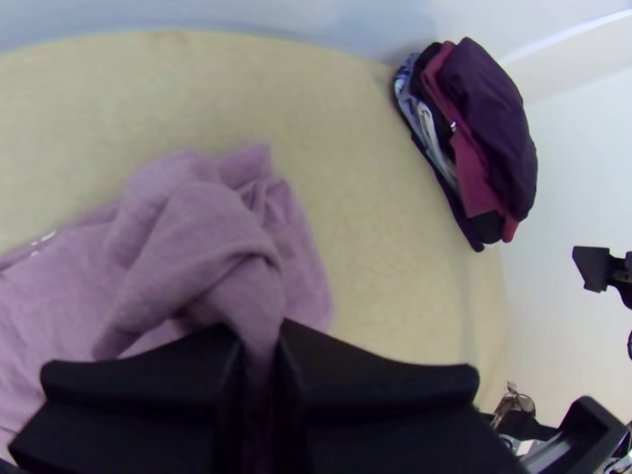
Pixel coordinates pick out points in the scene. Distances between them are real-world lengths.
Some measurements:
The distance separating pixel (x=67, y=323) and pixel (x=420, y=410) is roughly 20.4 cm.
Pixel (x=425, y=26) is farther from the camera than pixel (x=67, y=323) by 29.8 cm.
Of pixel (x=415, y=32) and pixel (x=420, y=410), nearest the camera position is pixel (x=420, y=410).
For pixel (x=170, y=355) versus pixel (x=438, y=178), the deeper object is pixel (x=438, y=178).
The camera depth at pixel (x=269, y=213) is 24.1 cm.
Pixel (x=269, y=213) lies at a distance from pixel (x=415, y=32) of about 47.9 cm.
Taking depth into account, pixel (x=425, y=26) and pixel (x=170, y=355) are 61.6 cm apart.
